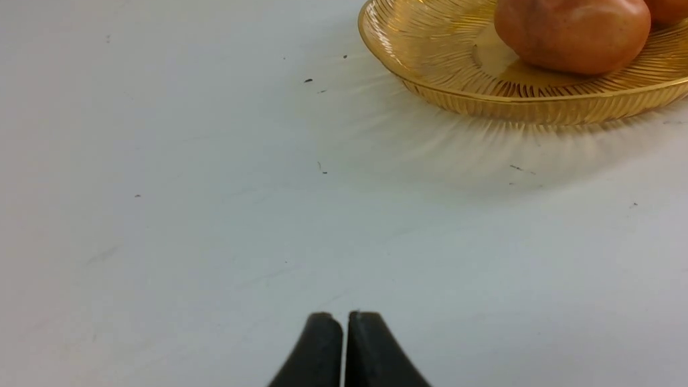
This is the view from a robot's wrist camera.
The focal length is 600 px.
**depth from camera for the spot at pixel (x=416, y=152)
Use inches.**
13.6

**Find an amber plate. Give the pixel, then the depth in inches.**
(x=408, y=39), 16.2 in

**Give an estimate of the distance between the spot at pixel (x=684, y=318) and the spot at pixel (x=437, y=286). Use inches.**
3.8

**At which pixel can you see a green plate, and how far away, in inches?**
Green plate not visible

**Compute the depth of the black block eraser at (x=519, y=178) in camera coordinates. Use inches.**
Can't see any black block eraser

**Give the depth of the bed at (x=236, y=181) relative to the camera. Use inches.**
Bed not visible

